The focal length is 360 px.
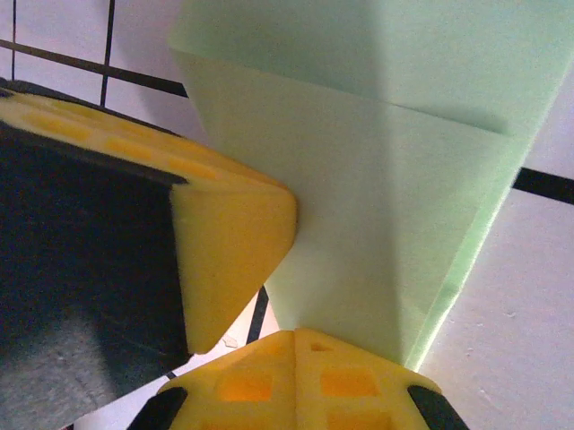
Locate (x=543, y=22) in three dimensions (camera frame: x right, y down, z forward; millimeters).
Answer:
(43, -33, 59)

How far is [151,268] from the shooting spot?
5.7cm

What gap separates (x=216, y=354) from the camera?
115 mm

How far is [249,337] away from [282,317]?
0.052ft

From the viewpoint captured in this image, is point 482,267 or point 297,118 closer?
point 482,267

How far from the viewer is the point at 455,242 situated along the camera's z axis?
2.77 inches

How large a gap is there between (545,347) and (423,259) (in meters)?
0.03

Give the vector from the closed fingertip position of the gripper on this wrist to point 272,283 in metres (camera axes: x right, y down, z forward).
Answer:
(-0.006, -0.016, 0.006)

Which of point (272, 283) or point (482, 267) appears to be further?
point (272, 283)

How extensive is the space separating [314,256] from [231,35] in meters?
0.07

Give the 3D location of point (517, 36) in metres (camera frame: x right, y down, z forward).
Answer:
(0.040, -0.032, 0.061)

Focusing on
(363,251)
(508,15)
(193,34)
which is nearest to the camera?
(508,15)

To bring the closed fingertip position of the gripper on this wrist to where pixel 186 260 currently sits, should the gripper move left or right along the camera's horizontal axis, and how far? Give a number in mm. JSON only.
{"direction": "left", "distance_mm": 19}

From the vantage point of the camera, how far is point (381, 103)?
0.08 meters

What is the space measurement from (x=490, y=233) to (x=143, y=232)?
62 millimetres

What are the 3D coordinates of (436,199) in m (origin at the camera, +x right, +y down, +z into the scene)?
(0.030, -0.004, 0.072)

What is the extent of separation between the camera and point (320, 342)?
0.08 meters

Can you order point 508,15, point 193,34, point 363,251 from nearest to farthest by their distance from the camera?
point 508,15 < point 363,251 < point 193,34

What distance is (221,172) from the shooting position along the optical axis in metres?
0.08

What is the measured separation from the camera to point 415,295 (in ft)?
0.25

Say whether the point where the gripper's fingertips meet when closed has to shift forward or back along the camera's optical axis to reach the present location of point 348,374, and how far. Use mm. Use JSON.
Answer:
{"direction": "back", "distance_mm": 23}

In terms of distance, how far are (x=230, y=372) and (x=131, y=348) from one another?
20 mm

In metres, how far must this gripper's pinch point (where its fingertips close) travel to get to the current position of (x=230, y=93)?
0.07

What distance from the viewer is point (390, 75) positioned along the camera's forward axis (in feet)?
0.25

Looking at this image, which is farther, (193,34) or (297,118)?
(193,34)

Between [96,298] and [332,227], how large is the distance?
5.3 cm

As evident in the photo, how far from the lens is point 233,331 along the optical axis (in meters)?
0.11
